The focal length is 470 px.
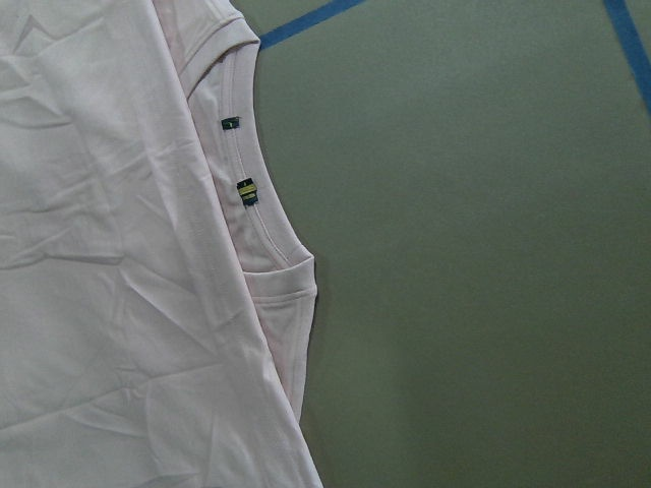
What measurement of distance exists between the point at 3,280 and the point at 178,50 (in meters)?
0.229

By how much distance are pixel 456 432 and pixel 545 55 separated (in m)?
0.226

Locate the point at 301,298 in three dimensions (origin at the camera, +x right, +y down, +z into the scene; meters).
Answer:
(-0.016, 0.036, 0.305)

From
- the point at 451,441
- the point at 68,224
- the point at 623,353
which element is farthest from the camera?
the point at 68,224

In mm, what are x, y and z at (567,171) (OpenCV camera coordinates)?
(136, -40, 266)

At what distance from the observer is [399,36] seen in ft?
0.971

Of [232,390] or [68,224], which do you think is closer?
[232,390]

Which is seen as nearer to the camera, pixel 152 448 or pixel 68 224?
pixel 152 448

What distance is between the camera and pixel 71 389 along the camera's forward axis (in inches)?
13.83

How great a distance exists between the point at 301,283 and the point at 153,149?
0.146 meters

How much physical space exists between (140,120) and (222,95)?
66 millimetres

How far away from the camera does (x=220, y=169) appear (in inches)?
12.83

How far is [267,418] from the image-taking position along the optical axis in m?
0.309

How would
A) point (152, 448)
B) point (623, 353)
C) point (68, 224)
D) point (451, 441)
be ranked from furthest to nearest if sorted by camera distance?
point (68, 224) → point (152, 448) → point (451, 441) → point (623, 353)

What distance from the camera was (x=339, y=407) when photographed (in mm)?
297

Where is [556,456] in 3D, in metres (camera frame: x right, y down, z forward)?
(0.128, 0.120, 0.262)

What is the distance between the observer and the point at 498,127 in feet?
0.910

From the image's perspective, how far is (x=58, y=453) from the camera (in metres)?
0.352

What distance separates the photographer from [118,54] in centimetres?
35.1

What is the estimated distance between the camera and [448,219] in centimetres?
28.3

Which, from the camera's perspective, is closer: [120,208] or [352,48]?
[352,48]

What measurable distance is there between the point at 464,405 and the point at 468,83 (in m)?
0.191

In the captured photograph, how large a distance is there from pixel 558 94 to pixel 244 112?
0.196 meters
